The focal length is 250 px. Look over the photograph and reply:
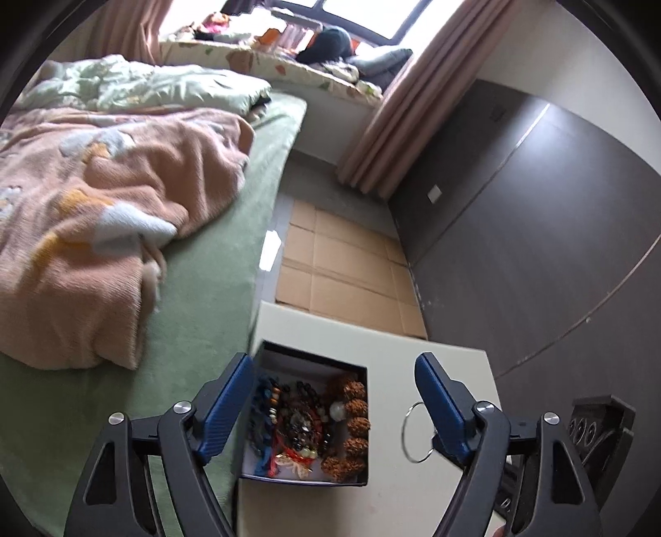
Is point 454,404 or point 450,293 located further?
point 450,293

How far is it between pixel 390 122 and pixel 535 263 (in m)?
1.105

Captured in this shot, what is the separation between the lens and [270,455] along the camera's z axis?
177mm

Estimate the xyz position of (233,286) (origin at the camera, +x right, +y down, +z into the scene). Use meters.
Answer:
(-0.120, -0.001, 0.293)

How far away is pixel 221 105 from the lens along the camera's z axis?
18.92 inches

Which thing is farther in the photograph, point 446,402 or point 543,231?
point 543,231

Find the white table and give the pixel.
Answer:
[393,508]

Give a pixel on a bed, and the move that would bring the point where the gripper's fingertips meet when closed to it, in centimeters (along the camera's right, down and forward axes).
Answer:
(215, 289), offset (-13.7, -3.2, 14.7)

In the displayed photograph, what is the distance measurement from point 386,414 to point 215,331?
22.1 cm

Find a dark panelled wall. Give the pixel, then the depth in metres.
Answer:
(537, 231), 0.669 metres

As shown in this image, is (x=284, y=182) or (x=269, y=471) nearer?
(x=269, y=471)

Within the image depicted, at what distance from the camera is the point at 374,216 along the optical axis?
157.3 cm

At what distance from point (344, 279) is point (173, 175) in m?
0.867

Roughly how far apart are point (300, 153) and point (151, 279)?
5.233 ft

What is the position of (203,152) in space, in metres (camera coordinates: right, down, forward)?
(-0.195, -0.204, 0.309)

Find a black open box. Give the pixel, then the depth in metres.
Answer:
(314, 359), 0.226 metres

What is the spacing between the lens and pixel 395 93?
3.564 feet

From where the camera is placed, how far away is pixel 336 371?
0.773 ft

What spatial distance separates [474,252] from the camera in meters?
0.956

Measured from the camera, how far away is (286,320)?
11.78 inches

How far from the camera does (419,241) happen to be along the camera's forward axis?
1.333m

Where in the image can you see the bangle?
[403,432]
